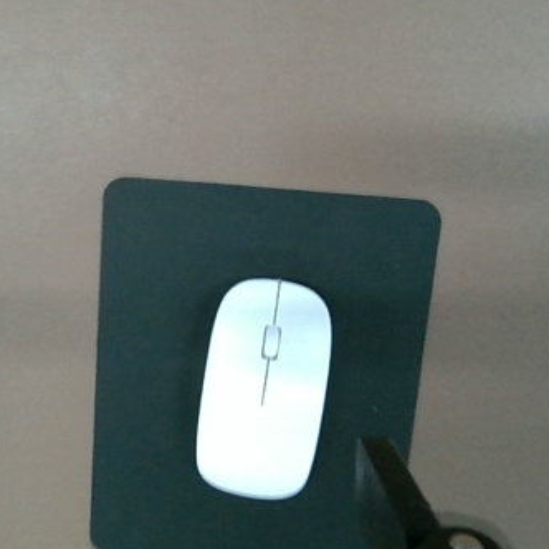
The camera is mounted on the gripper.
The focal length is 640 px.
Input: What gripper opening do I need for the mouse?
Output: Around 5.8 cm.
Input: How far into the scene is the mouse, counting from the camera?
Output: Around 29.9 cm.
